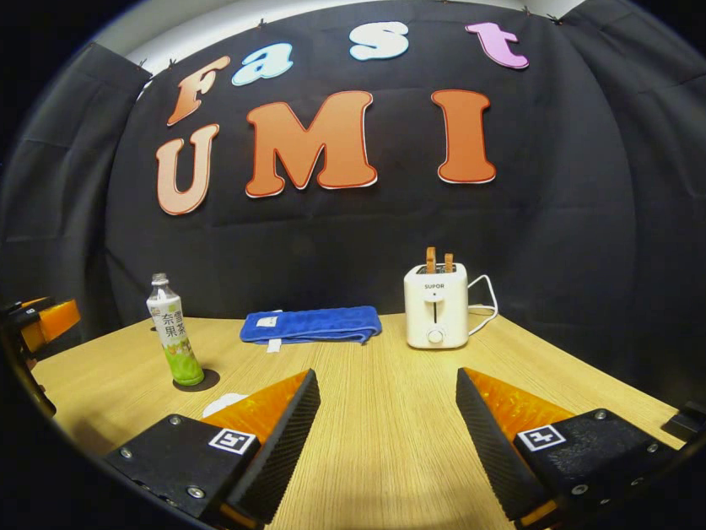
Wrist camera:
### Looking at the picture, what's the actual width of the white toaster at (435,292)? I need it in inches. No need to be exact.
Around 5 inches

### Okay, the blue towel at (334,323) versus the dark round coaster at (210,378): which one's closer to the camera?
The dark round coaster

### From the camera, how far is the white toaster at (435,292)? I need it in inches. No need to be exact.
Around 19 inches

